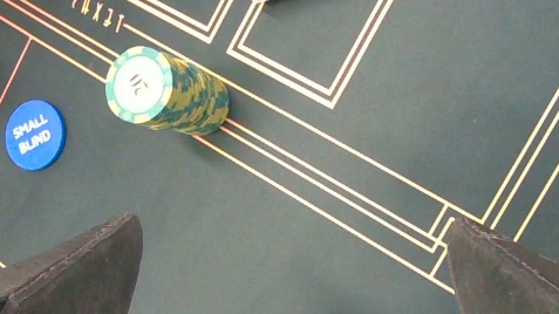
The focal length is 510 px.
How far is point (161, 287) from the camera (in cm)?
32.2
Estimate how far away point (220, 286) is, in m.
0.31
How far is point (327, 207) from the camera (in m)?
0.29
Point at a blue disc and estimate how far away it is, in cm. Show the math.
Location: (35, 127)
Edge pixels: (35, 100), (35, 170)
Apparent size = 170 − 100 = 70 px
Physical size ≈ 4.9 cm
Distance from the camera = focal length × physical size / apparent size = 510 × 4.9 / 70 = 35.7 cm
